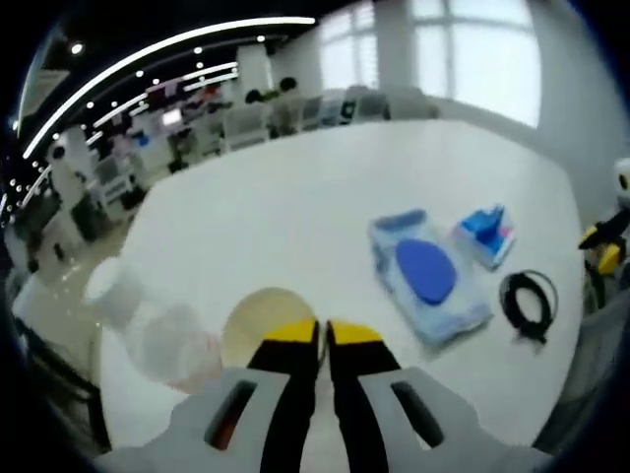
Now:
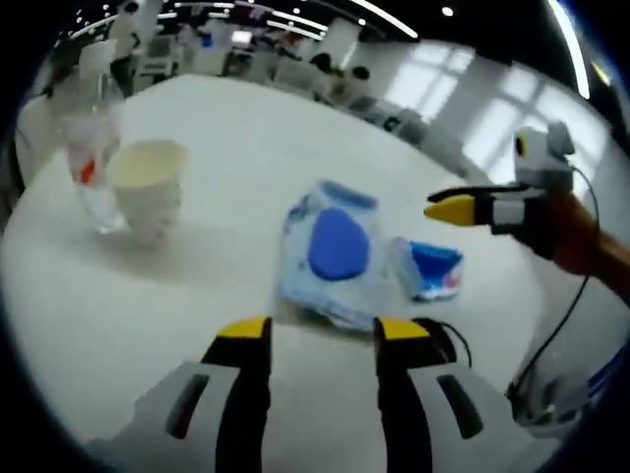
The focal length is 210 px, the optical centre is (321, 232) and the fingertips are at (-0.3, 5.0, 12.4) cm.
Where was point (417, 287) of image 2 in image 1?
[490, 257]
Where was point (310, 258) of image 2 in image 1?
[420, 295]
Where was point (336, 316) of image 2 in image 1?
[468, 324]
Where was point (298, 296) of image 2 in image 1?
[440, 331]
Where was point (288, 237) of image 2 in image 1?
[395, 293]
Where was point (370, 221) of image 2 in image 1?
[428, 229]
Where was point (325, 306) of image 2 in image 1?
[456, 323]
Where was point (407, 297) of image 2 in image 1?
[489, 270]
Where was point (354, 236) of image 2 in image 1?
[431, 252]
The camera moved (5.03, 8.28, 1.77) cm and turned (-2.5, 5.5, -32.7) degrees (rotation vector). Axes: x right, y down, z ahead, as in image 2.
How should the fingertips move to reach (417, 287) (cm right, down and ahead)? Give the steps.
In image 1: (490, 257)
Lens distortion: too large to triangulate
Estimated depth ≈ 24.1 cm
Right of the camera ≈ 12.2 cm
Down from the camera ≈ 6.9 cm
From the fingertips = (right, down, depth) - fingertips = (12.2, 6.9, 24.1) - (-0.3, 5.0, 12.4) = (12.5, 1.9, 11.7) cm
Between the fingers? no
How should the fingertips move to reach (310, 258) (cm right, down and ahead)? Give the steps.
In image 1: (420, 295)
Lens distortion: too large to triangulate
Estimated depth ≈ 20.8 cm
Right of the camera = (x - centre x) · depth / focal length = (310 - 321) · 20.8 / 210 = -1.1 cm
Down from the camera = (y - centre y) · depth / focal length = (258 - 232) · 20.8 / 210 = 2.6 cm
From the fingertips = (right, down, depth) - fingertips = (-1.1, 2.6, 20.8) - (-0.3, 5.0, 12.4) = (-0.8, -2.4, 8.4) cm
Between the fingers? no
